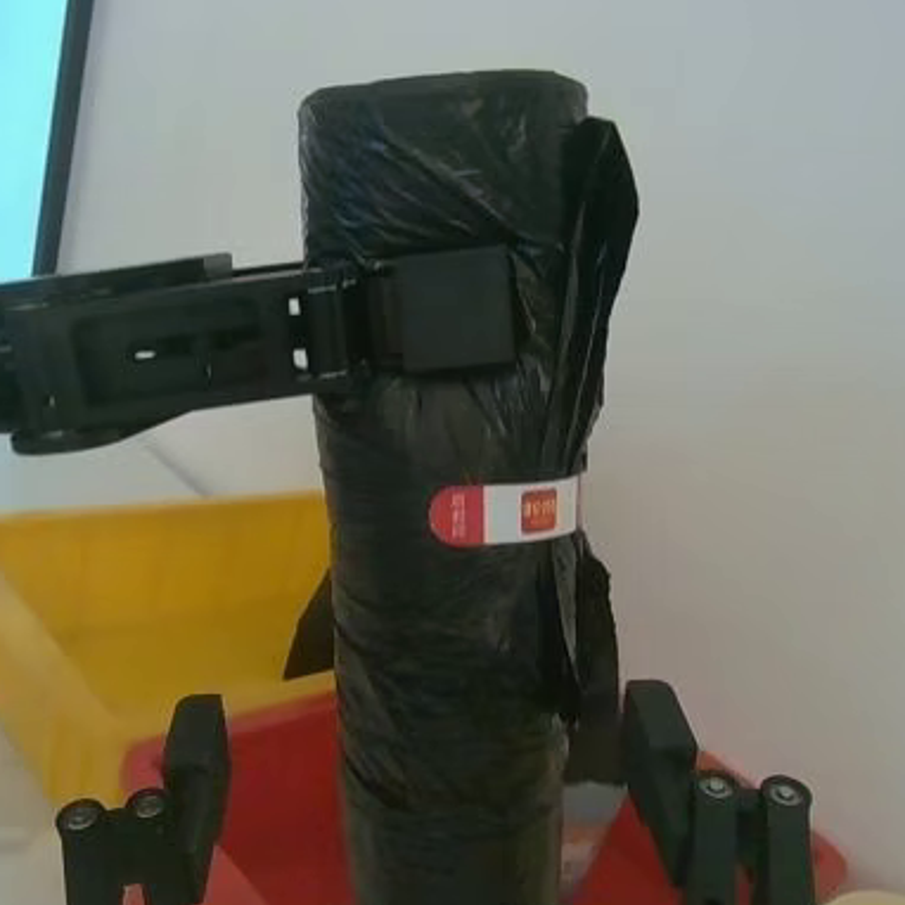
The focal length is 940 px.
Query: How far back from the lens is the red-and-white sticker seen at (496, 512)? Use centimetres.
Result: 14.8
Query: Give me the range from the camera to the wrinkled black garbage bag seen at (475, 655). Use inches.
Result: 6.2
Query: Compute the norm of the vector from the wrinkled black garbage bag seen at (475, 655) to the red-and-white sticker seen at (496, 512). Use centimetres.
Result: 2.5
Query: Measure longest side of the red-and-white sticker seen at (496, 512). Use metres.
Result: 0.025
